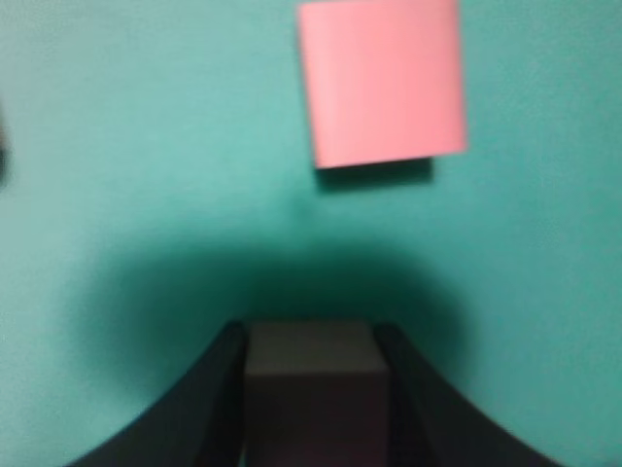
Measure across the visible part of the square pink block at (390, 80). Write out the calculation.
Real size ≈ 3.2 cm
Edges: (307, 86), (461, 75)
Size in the image = √((461 − 307)² + (86 − 75)²) = 154 px
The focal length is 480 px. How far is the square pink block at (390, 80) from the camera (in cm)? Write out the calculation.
Distance = focal length × real size / size in the image = 480 × 3.2 / 154 = 10.0 cm
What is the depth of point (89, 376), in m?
0.137
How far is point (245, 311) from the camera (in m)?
0.135
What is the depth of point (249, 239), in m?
0.131
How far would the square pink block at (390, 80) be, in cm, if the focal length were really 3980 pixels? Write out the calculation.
Distance = focal length × real size / size in the image = 3980 × 3.2 / 154 = 82.7 cm
